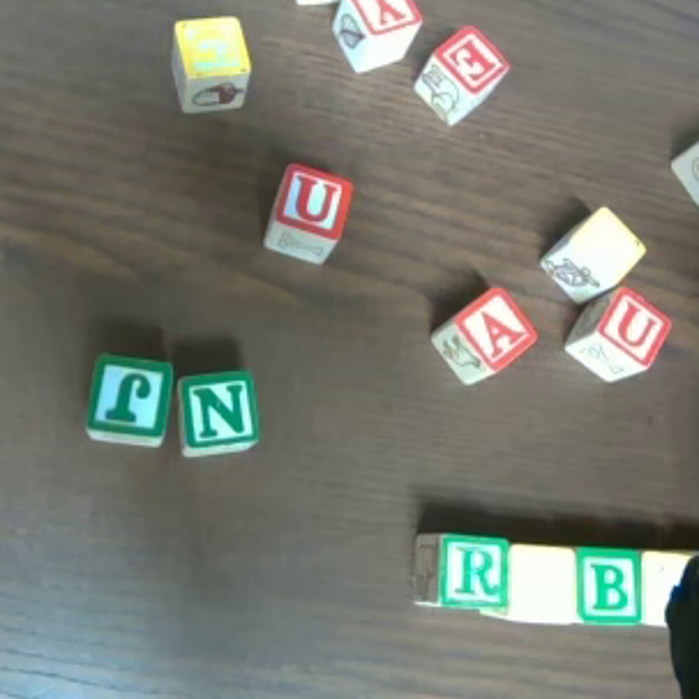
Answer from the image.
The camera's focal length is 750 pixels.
[request] With scissors working down from the picture's top, which of the red-lettered cube at column 487, row 335 or the skewed yellow cube at column 211, row 54 do they reach first?
[reply] the skewed yellow cube
[request] Seen from in front of a backlit sign showing this photo, does the red-lettered cube at column 487, row 335 appear to the right or left of the skewed yellow cube at column 211, row 54?
[reply] right
[request] A graduated filter darkens the photo progressively toward its top edge. Which of the skewed yellow cube at column 211, row 54 or the red-lettered cube at column 487, row 335 gets darkened more?
[reply] the skewed yellow cube
[request] Which direction of camera yaw, left or right, would take the red-lettered cube at column 487, row 335 farther from the middle of the image?
[reply] left
